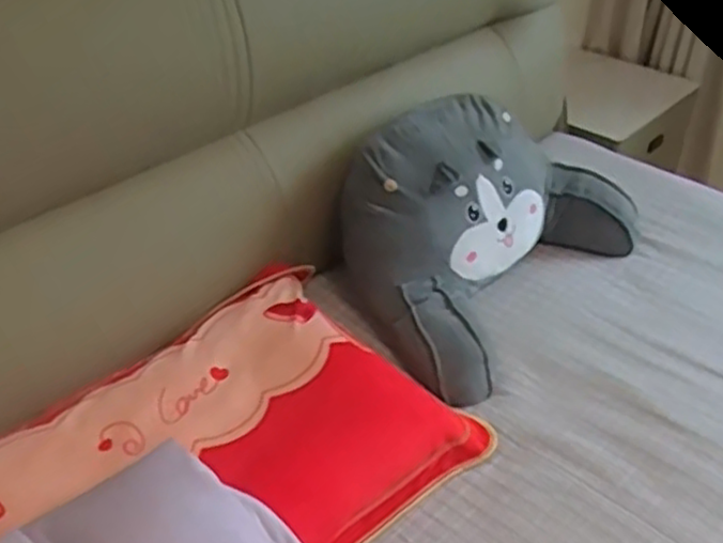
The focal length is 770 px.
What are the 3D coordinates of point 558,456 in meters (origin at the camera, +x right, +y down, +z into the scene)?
(0.285, 0.268, 1.112)

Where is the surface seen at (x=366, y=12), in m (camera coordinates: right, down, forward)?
(0.009, -0.486, 1.443)

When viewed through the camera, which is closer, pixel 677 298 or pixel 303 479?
pixel 303 479

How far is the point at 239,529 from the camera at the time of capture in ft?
2.799

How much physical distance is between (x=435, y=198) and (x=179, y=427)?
1.788ft

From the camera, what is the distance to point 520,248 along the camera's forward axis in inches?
56.43

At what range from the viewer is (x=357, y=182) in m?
1.265

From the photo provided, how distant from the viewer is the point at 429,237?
4.110 feet

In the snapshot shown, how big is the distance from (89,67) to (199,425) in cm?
52.0

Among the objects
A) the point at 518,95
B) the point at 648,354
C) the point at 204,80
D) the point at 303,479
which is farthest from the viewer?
the point at 518,95

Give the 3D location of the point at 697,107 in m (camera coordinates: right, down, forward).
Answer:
(1.010, -0.493, 2.311)

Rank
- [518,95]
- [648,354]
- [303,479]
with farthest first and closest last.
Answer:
[518,95] → [648,354] → [303,479]

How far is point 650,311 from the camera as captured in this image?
1406 mm

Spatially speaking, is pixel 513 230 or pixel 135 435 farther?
pixel 513 230

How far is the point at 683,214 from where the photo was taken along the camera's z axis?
155.7 cm

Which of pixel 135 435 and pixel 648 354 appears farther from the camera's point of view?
pixel 648 354

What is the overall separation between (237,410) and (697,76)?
1873 mm

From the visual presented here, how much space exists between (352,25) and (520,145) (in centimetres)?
37.9

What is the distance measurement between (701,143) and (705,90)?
163mm

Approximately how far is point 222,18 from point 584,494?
2.813 feet

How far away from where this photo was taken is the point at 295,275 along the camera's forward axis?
4.244 feet

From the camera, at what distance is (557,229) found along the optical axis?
148.9 cm

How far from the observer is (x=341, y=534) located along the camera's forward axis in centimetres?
99.9
